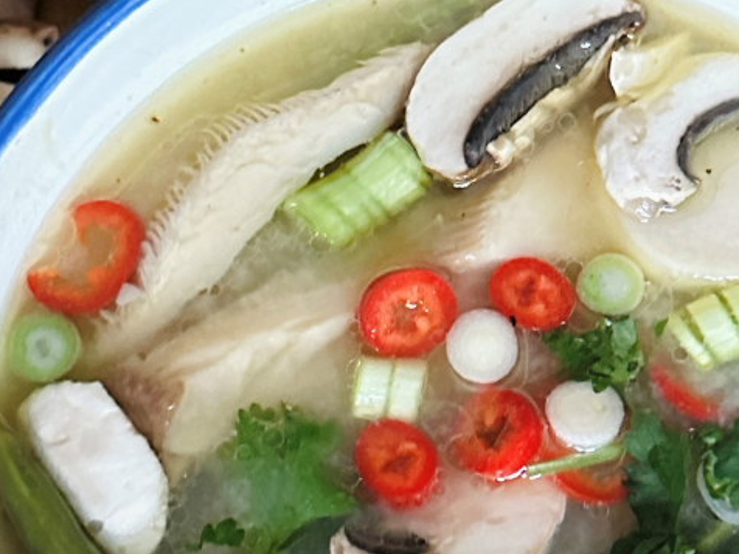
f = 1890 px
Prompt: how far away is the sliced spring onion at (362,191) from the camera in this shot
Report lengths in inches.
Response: 9.9

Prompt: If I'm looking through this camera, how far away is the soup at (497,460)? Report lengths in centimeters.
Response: 24.4

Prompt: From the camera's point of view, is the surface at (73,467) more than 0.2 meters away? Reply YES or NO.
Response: YES

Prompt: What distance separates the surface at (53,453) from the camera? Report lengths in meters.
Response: 0.238

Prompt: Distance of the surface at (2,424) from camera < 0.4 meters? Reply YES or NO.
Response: YES

